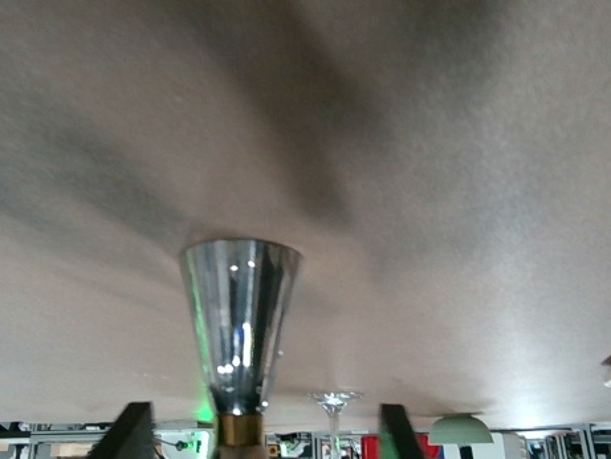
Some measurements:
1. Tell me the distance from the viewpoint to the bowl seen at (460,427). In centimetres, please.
Its depth is about 102.7 centimetres.
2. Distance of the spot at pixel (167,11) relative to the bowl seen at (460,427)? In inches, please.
Straight line: 43.3 inches.
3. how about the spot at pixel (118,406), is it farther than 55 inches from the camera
no
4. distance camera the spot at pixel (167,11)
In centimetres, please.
Approximately 7.1 centimetres.
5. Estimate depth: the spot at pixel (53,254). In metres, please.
The camera is 0.152 metres from the spot at pixel (53,254).
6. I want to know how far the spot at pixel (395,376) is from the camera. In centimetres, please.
It's roughly 42.8 centimetres from the lens.
